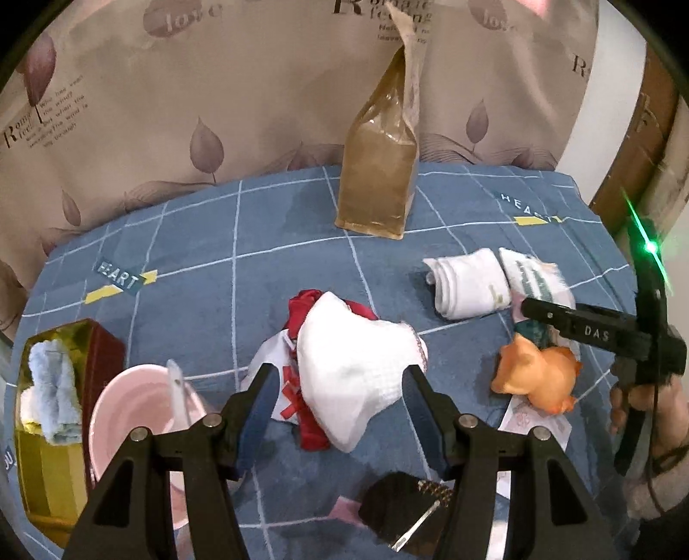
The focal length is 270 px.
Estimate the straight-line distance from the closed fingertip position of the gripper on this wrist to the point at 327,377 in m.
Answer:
0.015

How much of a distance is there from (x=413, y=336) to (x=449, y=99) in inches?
15.09

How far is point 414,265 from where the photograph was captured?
261mm

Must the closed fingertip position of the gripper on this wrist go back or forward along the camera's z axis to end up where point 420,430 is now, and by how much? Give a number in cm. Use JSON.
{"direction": "back", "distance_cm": 4.6}

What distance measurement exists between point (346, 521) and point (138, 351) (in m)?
0.235

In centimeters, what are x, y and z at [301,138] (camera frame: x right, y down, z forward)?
(-5.5, -22.8, 33.0)

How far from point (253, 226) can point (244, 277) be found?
0.076m

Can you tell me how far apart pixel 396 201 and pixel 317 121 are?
0.190 metres

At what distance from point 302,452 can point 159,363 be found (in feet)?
0.497

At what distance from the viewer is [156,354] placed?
20.1cm

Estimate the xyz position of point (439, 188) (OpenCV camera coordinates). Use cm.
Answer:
(14.7, -16.0, 34.6)

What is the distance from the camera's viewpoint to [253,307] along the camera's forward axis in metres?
0.231

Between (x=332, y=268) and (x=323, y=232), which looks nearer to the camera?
(x=332, y=268)

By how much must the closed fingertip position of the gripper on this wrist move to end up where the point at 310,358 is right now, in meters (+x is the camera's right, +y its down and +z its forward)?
(-0.016, 0.000, 0.013)

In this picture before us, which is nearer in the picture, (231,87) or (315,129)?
(231,87)

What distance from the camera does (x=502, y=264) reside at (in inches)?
9.34

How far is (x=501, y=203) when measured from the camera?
337mm

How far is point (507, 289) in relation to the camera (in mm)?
220

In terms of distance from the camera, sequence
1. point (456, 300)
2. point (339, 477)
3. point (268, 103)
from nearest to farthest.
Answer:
point (339, 477)
point (456, 300)
point (268, 103)

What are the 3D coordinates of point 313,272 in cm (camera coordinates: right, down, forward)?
(-2.6, -2.4, 25.5)

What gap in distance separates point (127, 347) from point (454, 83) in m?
0.550

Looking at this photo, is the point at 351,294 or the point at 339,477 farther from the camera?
the point at 351,294

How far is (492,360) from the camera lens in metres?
0.202

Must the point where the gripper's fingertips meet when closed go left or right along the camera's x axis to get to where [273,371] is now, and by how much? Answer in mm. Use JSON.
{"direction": "left", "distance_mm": 28}

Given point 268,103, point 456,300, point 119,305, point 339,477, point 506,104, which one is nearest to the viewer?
point 339,477

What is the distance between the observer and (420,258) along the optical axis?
0.876ft

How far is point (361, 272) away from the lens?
256 millimetres
